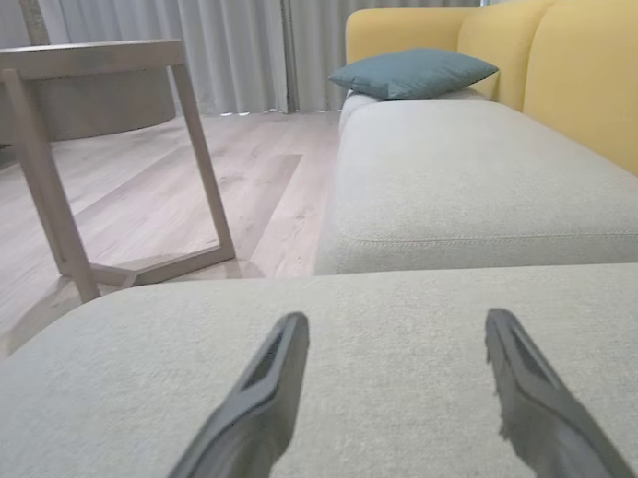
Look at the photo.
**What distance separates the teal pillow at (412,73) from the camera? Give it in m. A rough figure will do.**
1.61

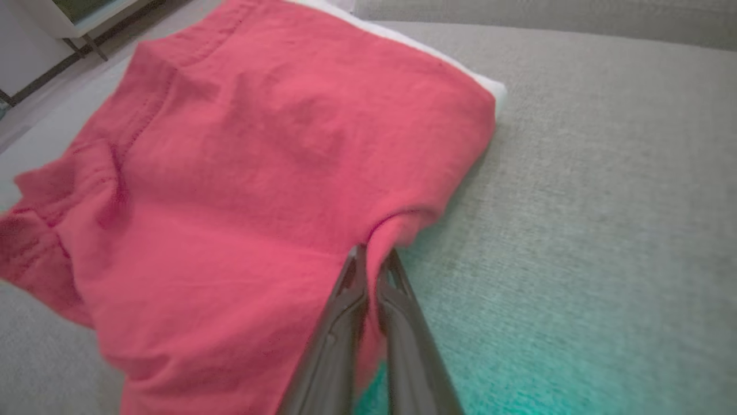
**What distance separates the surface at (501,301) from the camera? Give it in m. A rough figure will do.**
0.10

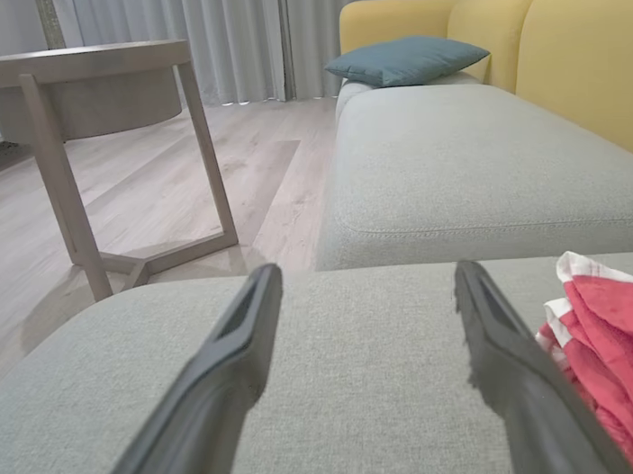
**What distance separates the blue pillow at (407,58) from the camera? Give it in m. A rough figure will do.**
1.58

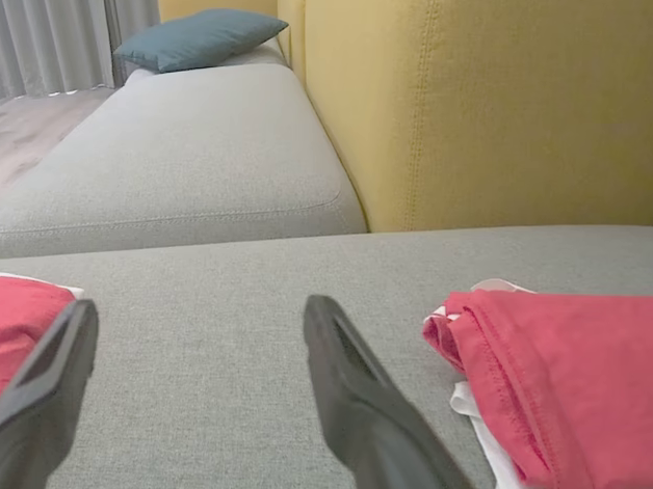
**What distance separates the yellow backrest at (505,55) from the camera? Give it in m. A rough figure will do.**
0.56

